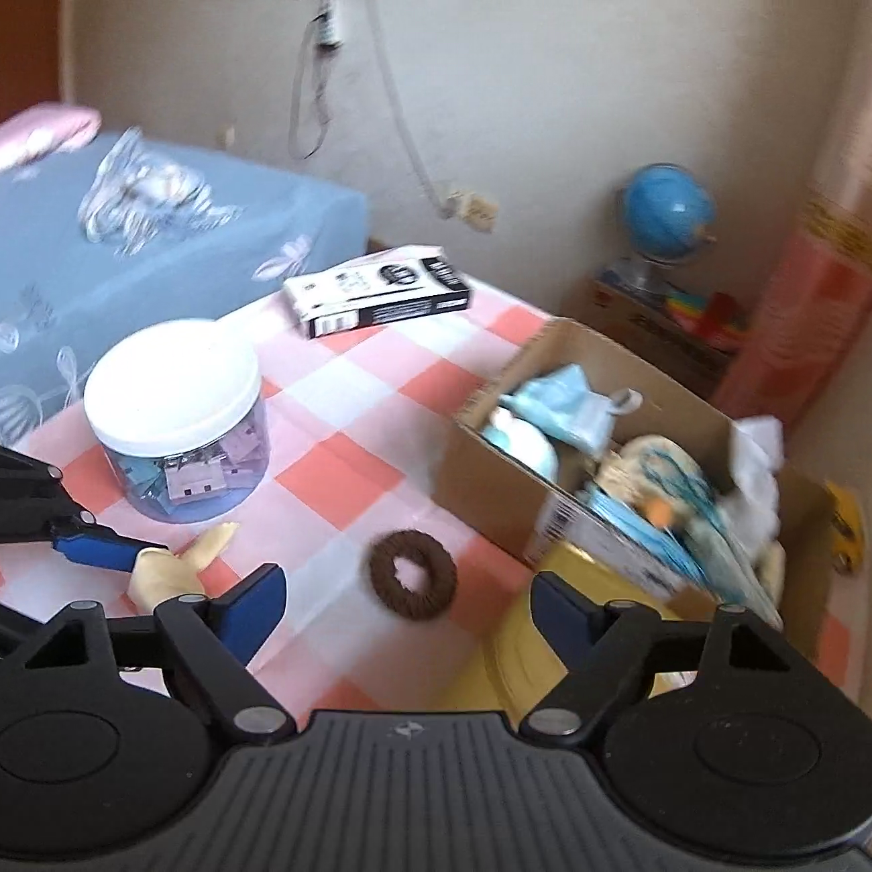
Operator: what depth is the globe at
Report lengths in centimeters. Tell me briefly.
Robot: 77.4 cm or so.
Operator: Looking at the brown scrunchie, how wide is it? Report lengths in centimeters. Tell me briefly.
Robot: About 4.2 cm, judging by the image.
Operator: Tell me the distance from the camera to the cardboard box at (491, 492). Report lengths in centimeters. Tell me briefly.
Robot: Somewhere near 24.5 cm.
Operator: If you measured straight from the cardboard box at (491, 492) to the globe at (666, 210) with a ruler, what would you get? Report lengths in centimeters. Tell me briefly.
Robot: It's about 84.9 cm.
